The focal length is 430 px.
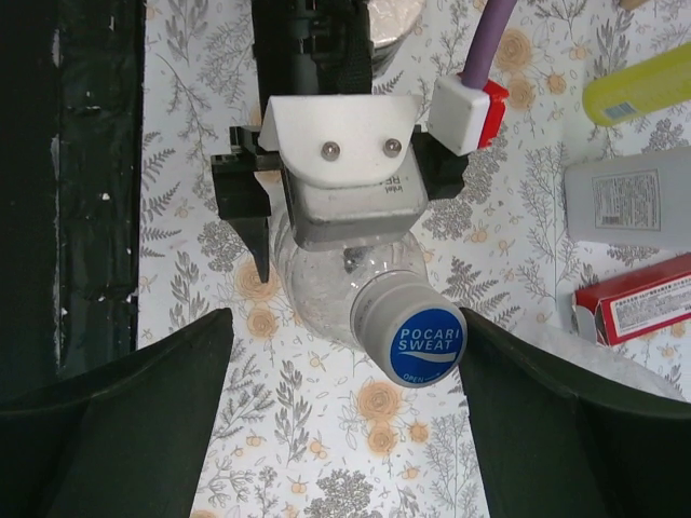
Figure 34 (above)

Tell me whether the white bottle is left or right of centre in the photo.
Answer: right
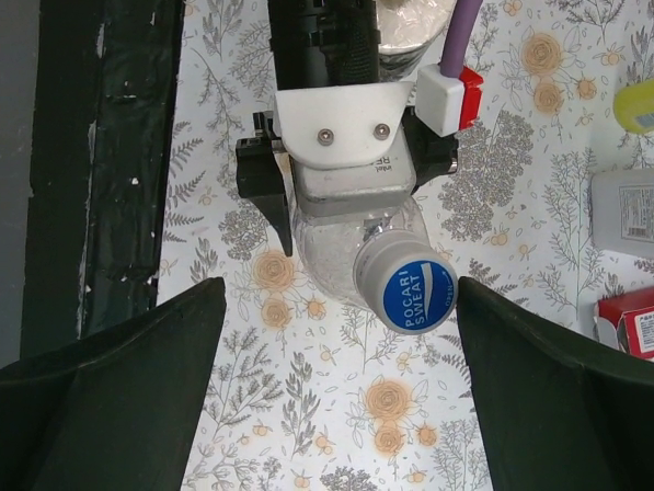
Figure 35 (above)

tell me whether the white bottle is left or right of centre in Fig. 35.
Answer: right
